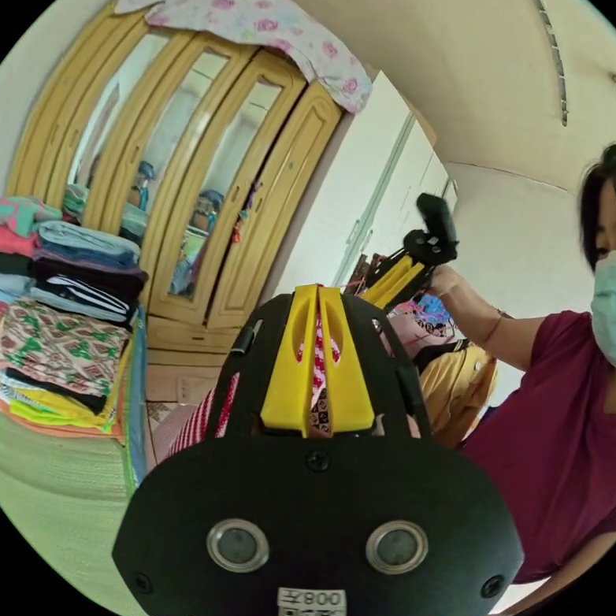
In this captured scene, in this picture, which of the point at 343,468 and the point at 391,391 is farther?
the point at 391,391

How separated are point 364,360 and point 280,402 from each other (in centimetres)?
3.5

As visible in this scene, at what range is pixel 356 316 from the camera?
10.2cm

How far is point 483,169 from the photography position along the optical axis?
3076 mm

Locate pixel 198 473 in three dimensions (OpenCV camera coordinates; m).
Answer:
(-0.030, 0.045, 0.046)

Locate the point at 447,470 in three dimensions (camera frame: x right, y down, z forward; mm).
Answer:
(37, 45, 43)

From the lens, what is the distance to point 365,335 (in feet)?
0.302

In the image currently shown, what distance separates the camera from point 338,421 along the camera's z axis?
0.065 meters

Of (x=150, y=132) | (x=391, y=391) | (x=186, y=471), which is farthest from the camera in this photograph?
(x=150, y=132)

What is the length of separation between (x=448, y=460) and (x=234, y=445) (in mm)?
60

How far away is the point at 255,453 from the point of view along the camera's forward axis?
52 mm

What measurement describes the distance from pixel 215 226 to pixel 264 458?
1813 mm

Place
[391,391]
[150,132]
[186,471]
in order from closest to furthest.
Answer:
[186,471], [391,391], [150,132]

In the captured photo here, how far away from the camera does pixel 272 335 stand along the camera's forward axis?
9.2cm

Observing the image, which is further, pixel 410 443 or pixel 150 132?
pixel 150 132

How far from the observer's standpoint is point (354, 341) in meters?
0.090

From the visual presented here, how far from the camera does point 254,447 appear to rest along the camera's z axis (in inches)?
2.08

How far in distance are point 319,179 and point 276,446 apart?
7.108 feet

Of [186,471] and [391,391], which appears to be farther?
[391,391]

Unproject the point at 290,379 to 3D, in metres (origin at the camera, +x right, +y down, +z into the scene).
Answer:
(-0.006, 0.025, 0.077)

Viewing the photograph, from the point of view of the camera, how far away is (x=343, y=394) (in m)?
0.072

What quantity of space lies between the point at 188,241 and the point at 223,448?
180.0 centimetres
